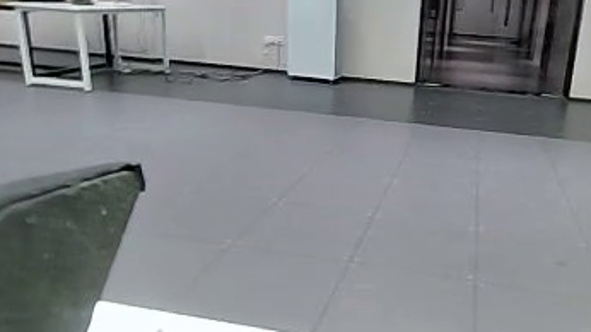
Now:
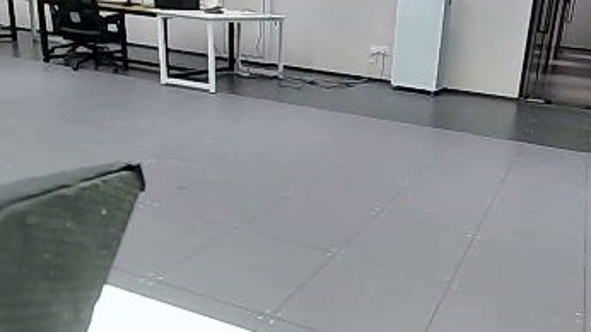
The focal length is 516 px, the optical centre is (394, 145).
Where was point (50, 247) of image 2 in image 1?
on the gripper
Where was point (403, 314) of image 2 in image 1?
[303, 296]
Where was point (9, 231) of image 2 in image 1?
on the gripper
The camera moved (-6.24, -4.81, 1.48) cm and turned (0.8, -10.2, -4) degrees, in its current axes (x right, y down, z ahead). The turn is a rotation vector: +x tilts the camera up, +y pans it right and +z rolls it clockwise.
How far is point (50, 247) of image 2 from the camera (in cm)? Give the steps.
In image 1: it moves with the camera, so can't triangulate
Depth by eye: about 7.1 cm
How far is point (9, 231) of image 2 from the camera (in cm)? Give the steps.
In image 1: it moves with the camera, so can't triangulate
Depth by eye: about 6.4 cm
